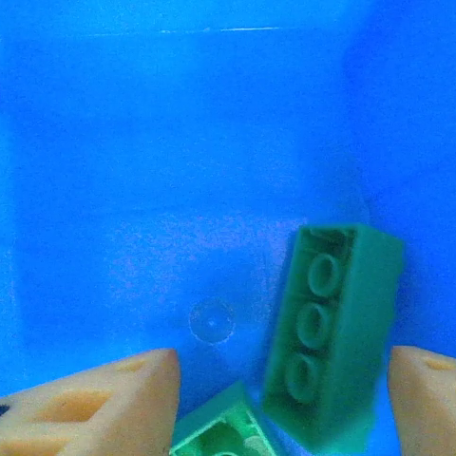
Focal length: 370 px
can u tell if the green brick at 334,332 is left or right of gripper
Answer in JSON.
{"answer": "right"}
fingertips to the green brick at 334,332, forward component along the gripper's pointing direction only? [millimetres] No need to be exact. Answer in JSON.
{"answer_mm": 12}
